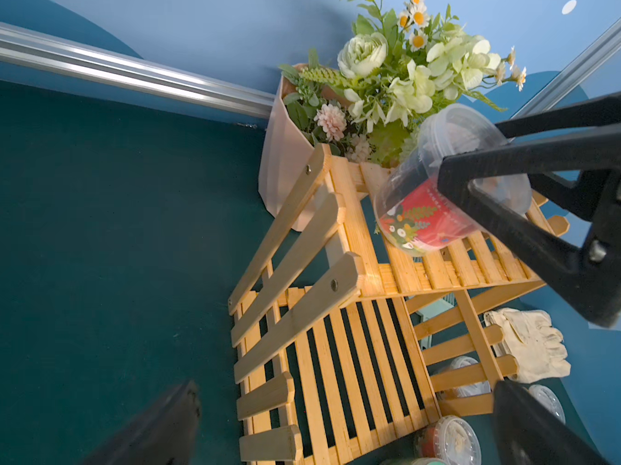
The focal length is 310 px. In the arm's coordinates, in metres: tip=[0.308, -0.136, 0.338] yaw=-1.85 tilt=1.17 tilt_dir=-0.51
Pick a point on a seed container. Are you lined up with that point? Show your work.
Seed container: pixel (415, 219)
Going straight down, the gripper lands at: (196, 441)
Gap right in the image ≈ 0.047 m
Gap up in the image ≈ 0.080 m
Image right, in the arm's axes = (cos(yaw), sin(yaw)) = (cos(-1.85), sin(-1.85)) = (-0.276, -0.961)
Image up, in the arm's axes = (-sin(yaw), cos(yaw)) = (0.961, -0.276)
Move = gap right * image right + gap up * image up = 0.047 * (-0.276, -0.961) + 0.080 * (0.961, -0.276) = (0.064, -0.067) m
Target = tip + move = (0.308, -0.136) + (0.064, -0.067) = (0.372, -0.203) m
Length of the move = sqrt(0.064^2 + (-0.067)^2) = 0.093 m
Lined up (within 0.02 m)? 0.093 >= 0.02, so no
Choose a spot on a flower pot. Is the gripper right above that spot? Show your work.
Flower pot: pixel (286, 160)
Going straight down, the gripper lands at: (196, 441)
Gap right in the image ≈ 0.014 m
Gap up in the image ≈ 0.252 m
Image right, in the arm's axes = (cos(yaw), sin(yaw)) = (cos(-1.85), sin(-1.85)) = (-0.276, -0.961)
Image up, in the arm's axes = (-sin(yaw), cos(yaw)) = (0.961, -0.276)
Move = gap right * image right + gap up * image up = 0.014 * (-0.276, -0.961) + 0.252 * (0.961, -0.276) = (0.238, -0.083) m
Target = tip + move = (0.308, -0.136) + (0.238, -0.083) = (0.546, -0.219) m
Length of the move = sqrt(0.238^2 + (-0.083)^2) = 0.252 m
Lined up (within 0.02 m)? 0.252 >= 0.02, so no
